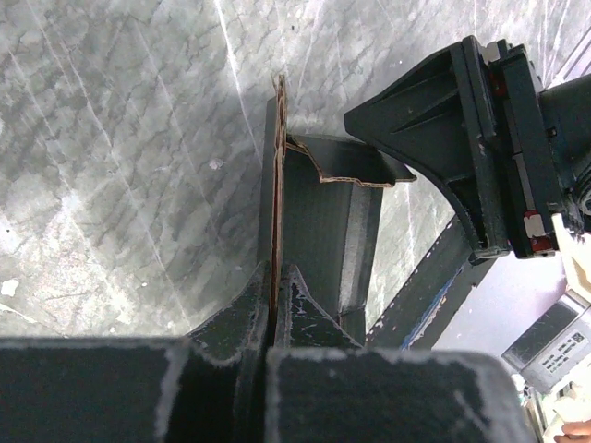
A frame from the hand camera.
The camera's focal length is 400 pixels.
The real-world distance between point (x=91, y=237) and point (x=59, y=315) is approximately 4.2 cm.
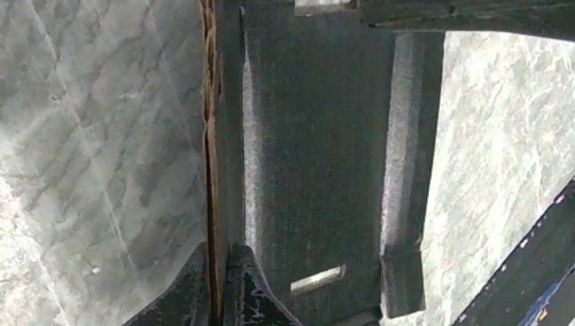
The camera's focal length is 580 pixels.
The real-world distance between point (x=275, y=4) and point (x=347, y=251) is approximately 12.0 cm.
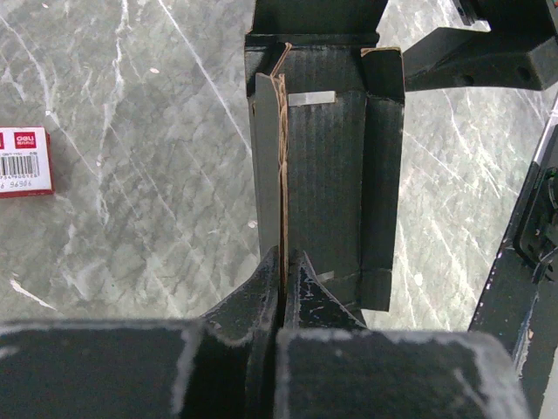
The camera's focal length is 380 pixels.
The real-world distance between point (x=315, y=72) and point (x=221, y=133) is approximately 11.1 cm.
